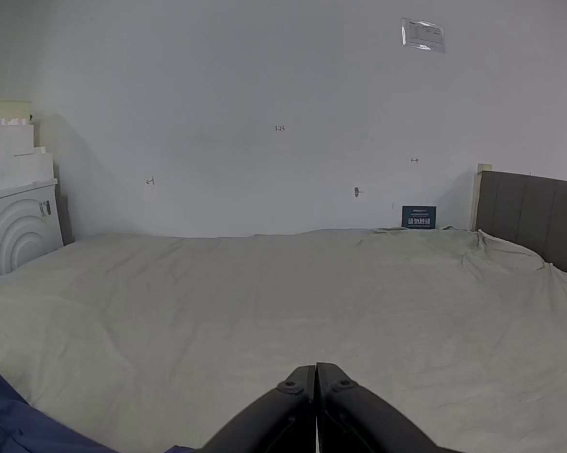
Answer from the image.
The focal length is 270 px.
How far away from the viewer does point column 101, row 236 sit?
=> ~126.5 cm
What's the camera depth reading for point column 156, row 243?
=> ~111.5 cm
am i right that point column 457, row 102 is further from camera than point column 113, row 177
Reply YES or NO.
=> NO
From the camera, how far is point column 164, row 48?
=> ~111.6 cm
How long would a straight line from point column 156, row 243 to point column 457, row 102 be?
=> ~152.5 cm
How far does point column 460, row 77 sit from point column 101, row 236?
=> ~197.6 cm
